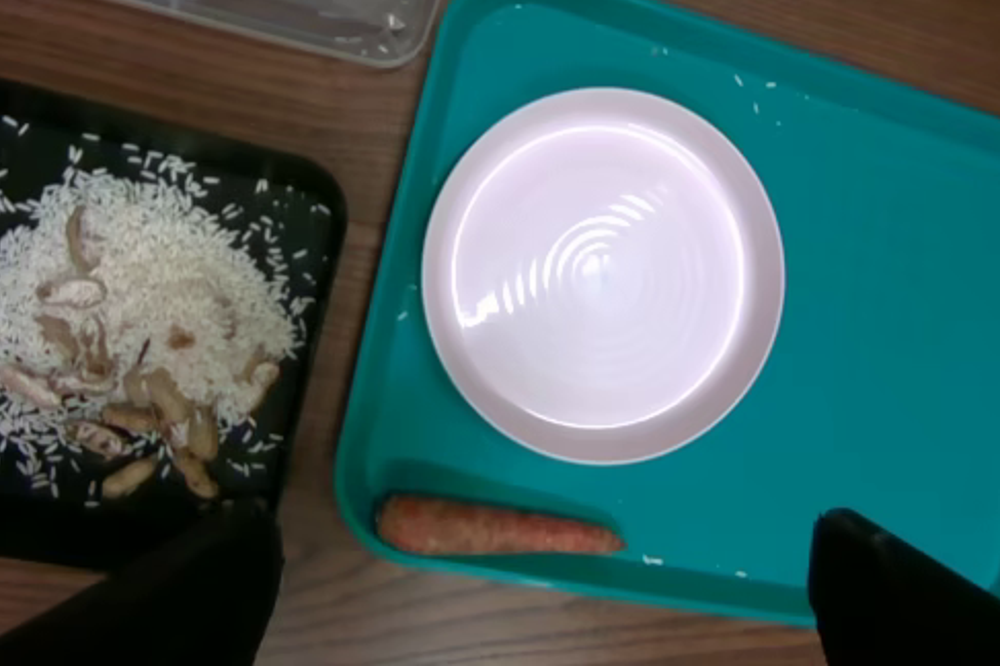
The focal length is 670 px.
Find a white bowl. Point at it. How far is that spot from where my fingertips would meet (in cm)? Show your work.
Where the fingertips would meet: pixel (542, 535), depth ~ 9.5 cm
White bowl: pixel (602, 247), depth ~ 34.9 cm
Forward = object depth - fingertip depth = 34.9 - 9.5 = 25.4 cm
Right of the fingertips ~ 2.9 cm
Down from the fingertips ~ -6.1 cm
Straight-line distance = sqrt(forward**2 + right**2 + down**2) = sqrt(25.4**2 + 2.9**2 + (-6.1)**2) = 26.3 cm
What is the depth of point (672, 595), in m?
0.352
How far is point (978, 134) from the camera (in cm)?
39.0
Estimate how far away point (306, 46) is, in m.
0.320
